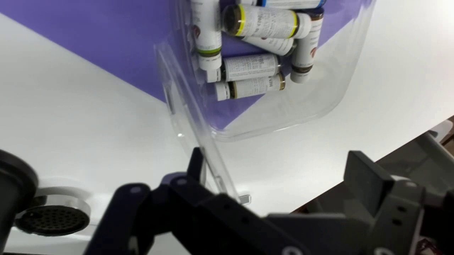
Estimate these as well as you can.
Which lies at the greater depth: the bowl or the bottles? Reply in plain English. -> Of the bowl and the bottles, the one farther from the camera is the bowl.
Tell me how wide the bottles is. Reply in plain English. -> The real-world width of the bottles is close to 0.022 meters.
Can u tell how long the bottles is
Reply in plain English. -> The true length of the bottles, not its pixel size, is 0.077 meters.
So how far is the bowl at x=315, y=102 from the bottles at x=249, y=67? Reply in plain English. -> From the bowl to the bottles it is 0.148 meters.
